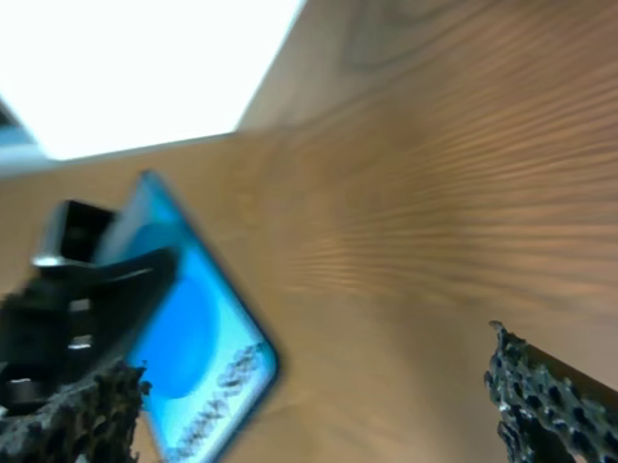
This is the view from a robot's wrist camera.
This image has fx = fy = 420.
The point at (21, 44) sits 437 millimeters from the camera.
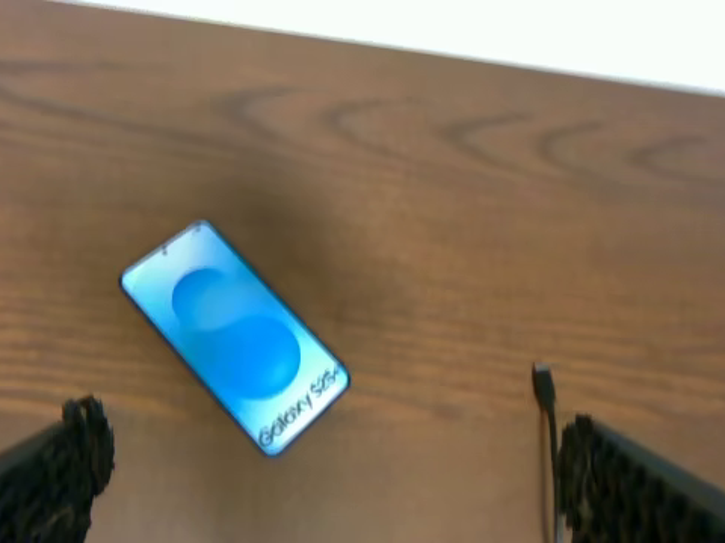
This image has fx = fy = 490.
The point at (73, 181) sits 346 millimeters from the camera.
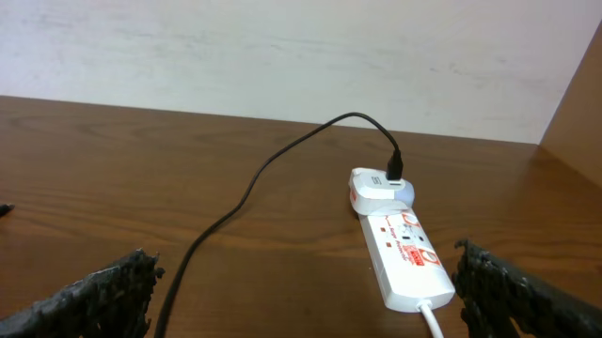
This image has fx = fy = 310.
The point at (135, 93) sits 591 millimeters from the camera.
